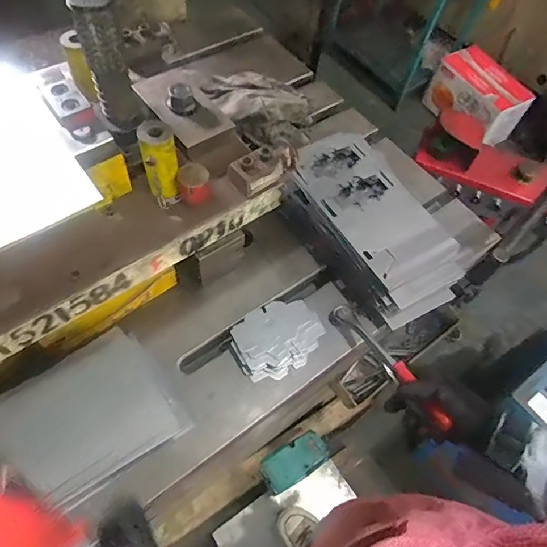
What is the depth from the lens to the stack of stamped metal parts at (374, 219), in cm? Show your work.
Edge pixels: (299, 149), (436, 307)
Actual span across the line of sight ≈ 32.3 cm
Span in pixels = √((436 - 299)² + (307 - 149)²) = 209 px
Focal length ≈ 440 px
Depth = focal length × actual span / span in pixels = 440 × 32.3 / 209 = 68.0 cm
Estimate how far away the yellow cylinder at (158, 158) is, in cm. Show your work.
Edge pixels: (149, 119), (168, 207)
Actual span across the line of sight ≈ 10.8 cm
Span in pixels = √((168 - 149)² + (207 - 119)²) = 90 px
Depth = focal length × actual span / span in pixels = 440 × 10.8 / 90 = 52.8 cm
